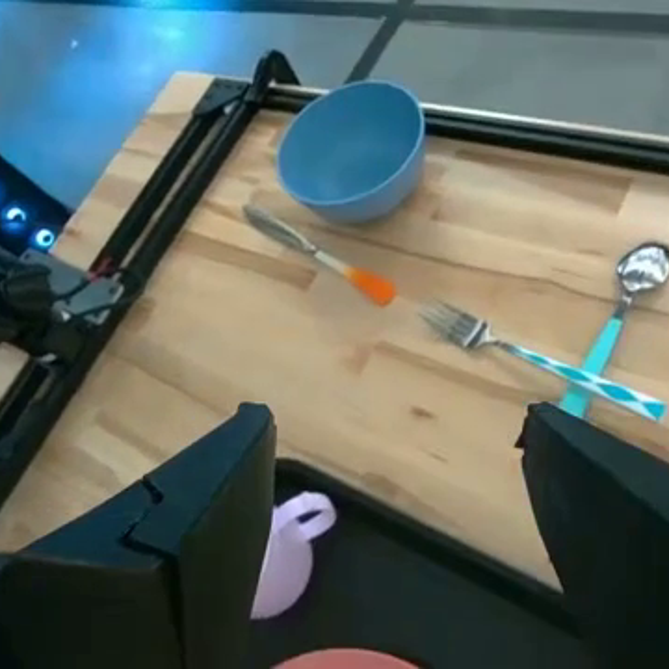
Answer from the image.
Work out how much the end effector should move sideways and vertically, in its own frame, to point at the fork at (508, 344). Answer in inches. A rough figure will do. right by 4 and down by 5
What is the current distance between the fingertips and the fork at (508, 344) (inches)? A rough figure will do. 16
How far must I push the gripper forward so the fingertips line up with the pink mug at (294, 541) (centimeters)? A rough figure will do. 25
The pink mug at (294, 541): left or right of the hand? left
